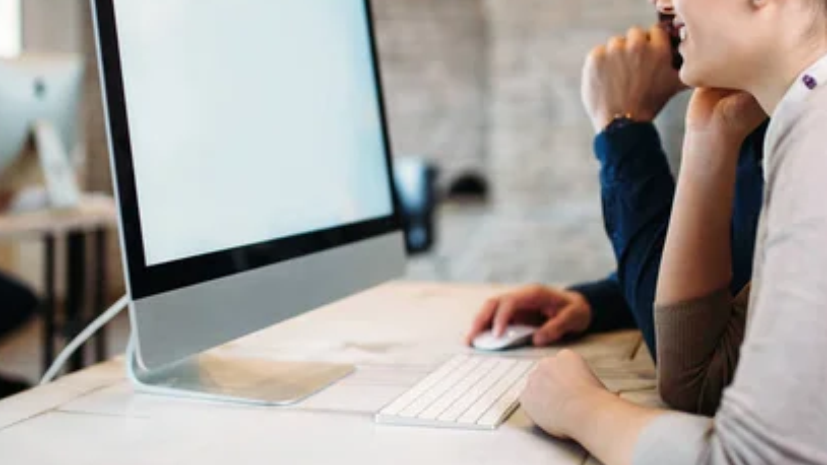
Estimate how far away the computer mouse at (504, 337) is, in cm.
126.8
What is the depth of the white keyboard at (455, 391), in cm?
100.8
